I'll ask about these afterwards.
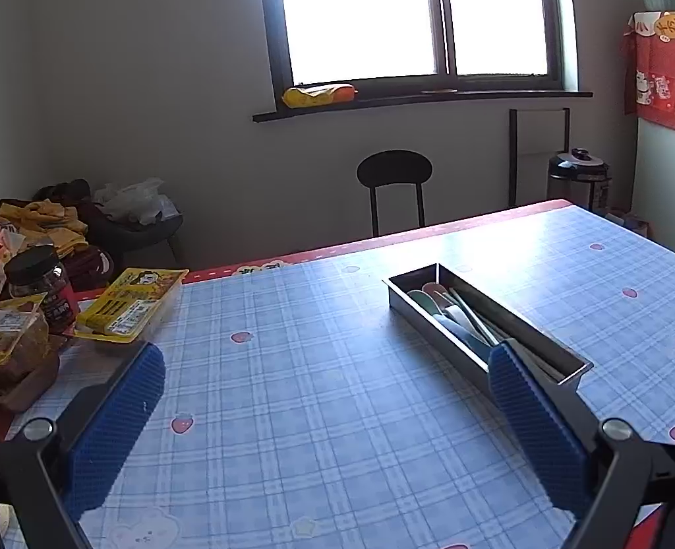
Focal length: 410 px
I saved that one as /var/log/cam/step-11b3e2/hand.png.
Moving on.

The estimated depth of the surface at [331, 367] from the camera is 460 millimetres.
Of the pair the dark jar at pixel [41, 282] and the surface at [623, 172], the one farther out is the surface at [623, 172].
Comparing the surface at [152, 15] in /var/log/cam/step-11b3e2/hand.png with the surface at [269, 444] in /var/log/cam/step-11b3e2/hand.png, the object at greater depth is the surface at [152, 15] in /var/log/cam/step-11b3e2/hand.png.
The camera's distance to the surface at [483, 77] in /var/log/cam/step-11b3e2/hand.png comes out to 1542 millimetres.
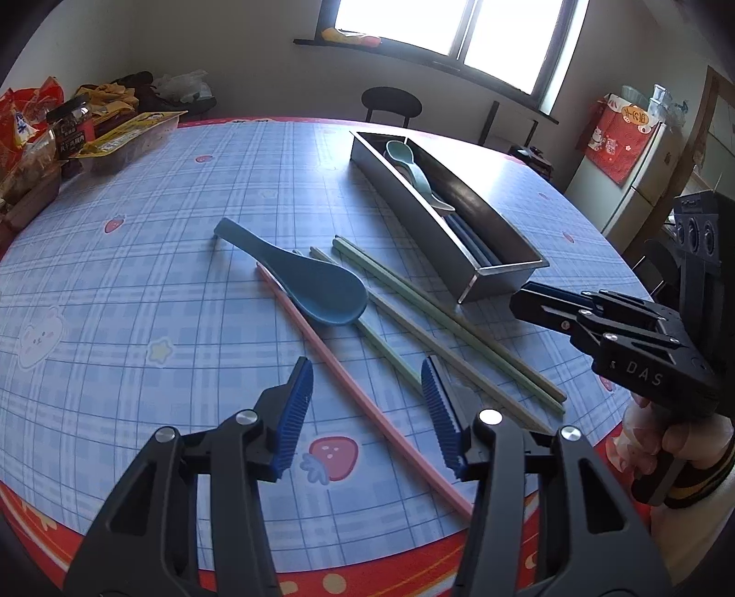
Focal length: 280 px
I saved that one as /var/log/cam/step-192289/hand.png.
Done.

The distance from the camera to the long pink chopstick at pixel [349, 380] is 150 millimetres.
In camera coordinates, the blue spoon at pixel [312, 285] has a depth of 179 millimetres.
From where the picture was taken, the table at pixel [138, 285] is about 160 millimetres away.
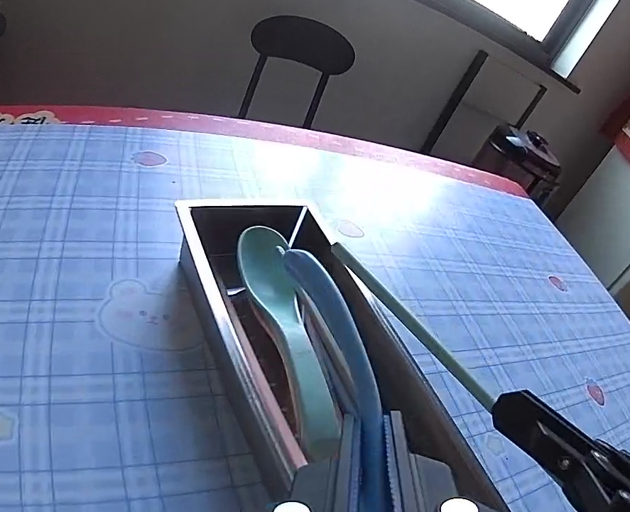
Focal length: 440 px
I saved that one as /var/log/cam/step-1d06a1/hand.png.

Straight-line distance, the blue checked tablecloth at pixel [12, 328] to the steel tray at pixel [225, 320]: 126 millimetres.
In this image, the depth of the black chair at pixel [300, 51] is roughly 947 millimetres.
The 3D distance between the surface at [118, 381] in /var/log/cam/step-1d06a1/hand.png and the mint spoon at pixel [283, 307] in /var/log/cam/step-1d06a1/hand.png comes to 98 millimetres.
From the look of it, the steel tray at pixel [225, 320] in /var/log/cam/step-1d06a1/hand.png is 203 millimetres from the camera.
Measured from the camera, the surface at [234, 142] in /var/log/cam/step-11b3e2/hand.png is 1292 millimetres away.
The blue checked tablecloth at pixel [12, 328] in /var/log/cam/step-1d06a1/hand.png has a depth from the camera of 197 millimetres.
